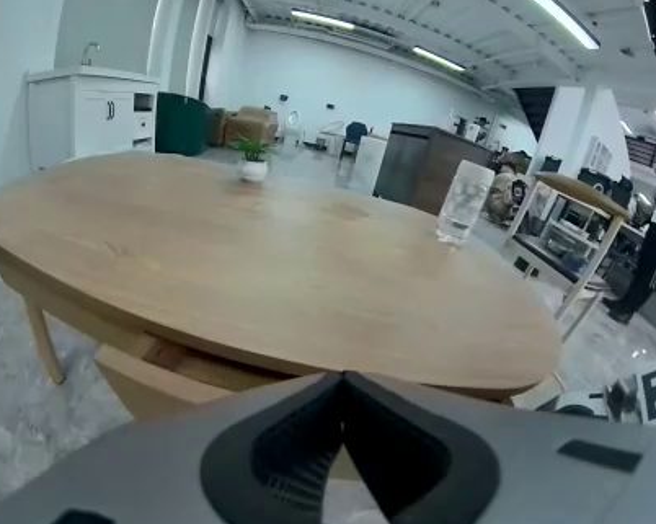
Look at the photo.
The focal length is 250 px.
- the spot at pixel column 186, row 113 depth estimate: 208 centimeters
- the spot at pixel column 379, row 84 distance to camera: 424 centimeters
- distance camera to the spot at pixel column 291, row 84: 429 centimeters
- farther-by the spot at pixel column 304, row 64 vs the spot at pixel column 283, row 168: 137 centimeters
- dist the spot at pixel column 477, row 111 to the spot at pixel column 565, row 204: 299 centimeters
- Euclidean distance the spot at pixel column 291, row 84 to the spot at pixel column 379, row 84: 180 centimeters
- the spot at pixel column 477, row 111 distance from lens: 436 centimeters
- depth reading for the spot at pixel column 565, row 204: 273 centimeters
